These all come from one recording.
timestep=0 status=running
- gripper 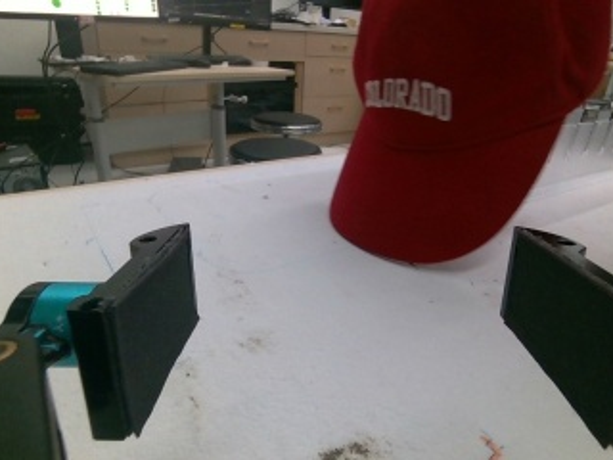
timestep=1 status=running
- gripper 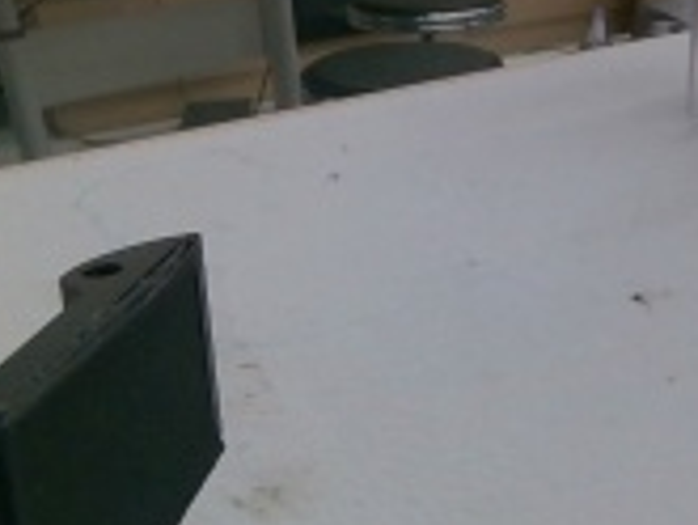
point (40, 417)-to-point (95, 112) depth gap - 253.0cm
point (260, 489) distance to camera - 21.2cm
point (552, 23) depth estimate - 307.2cm
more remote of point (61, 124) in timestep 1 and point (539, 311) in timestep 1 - point (61, 124) in timestep 1
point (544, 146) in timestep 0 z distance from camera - 24.2cm
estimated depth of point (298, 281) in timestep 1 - 30.2cm
